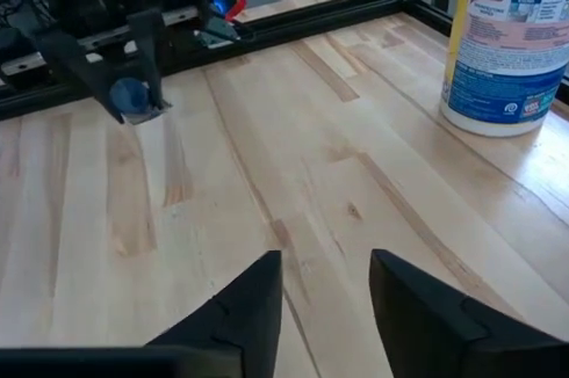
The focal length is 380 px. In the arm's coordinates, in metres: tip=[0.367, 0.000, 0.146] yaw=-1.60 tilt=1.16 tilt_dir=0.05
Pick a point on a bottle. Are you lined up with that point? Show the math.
Bottle: at (515, 36)
Where the gripper would land if it went straight down: below the picture
Error right in the picture ≈ 0.160 m
Error up in the picture ≈ 0.255 m
Picture right, in the arm's axes = (cos(yaw), sin(yaw)) = (cos(-1.60), sin(-1.60)) = (-0.029, -1.000)
Picture up, in the arm's axes = (-sin(yaw), cos(yaw)) = (1.000, -0.029)
Move = error right × picture right + error up × picture up = 0.160 × (-0.029, -1.000) + 0.255 × (1.000, -0.029) = (0.250, -0.167) m
Target = tip + move = (0.367, 0.000) + (0.250, -0.167) = (0.617, -0.167) m
Length of the move = √(0.250² + (-0.167)²) = 0.301 m
Lined up (within 0.02 m)? 0.301 ≥ 0.02, so no
